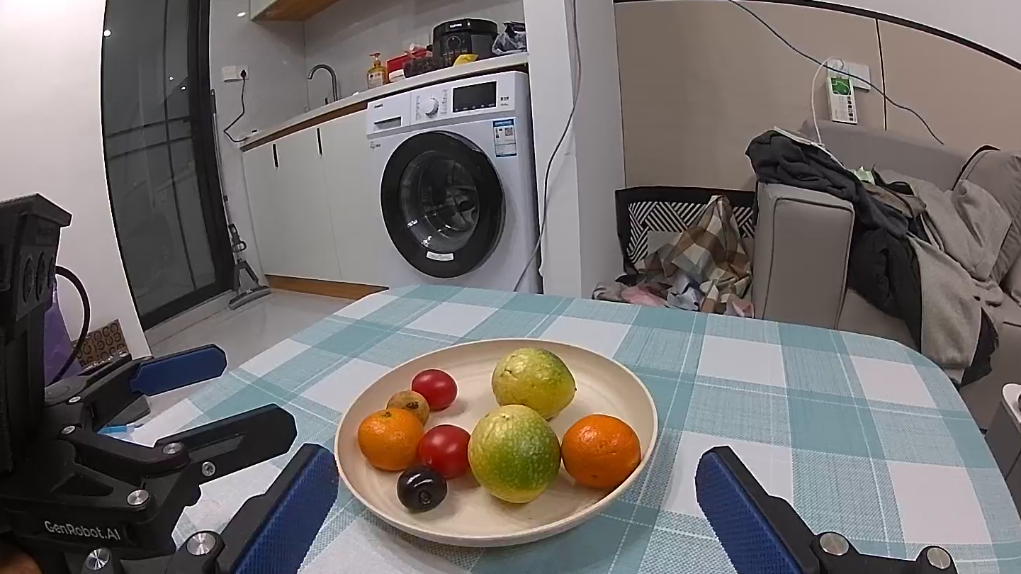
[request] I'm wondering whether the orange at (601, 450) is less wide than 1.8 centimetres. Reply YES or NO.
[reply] NO
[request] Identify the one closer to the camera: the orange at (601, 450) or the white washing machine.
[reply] the orange
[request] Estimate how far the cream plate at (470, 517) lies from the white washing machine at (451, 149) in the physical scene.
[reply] 118.7 centimetres
